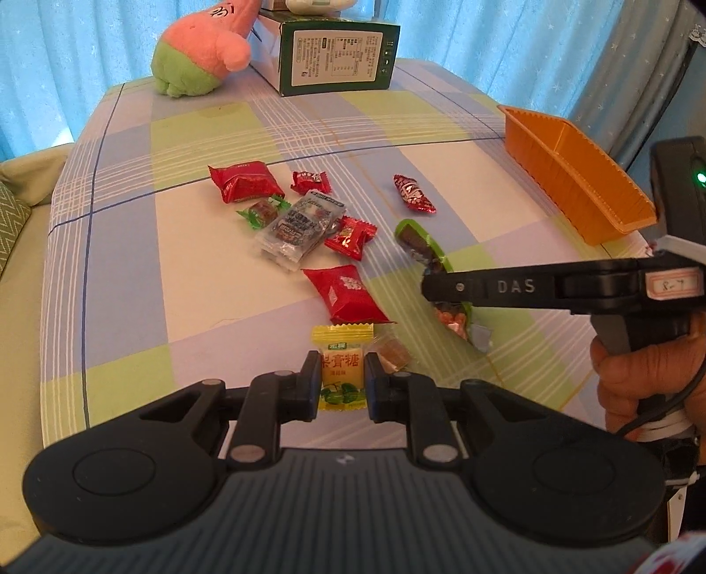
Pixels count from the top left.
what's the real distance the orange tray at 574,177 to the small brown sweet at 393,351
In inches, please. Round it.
13 inches.
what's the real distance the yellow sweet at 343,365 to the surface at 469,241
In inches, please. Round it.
9 inches.
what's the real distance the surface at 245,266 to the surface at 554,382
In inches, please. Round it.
11 inches.
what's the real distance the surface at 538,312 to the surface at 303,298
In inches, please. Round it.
9 inches.
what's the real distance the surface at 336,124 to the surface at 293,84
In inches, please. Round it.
5 inches.
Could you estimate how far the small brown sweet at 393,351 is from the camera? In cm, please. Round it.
22 centimetres.
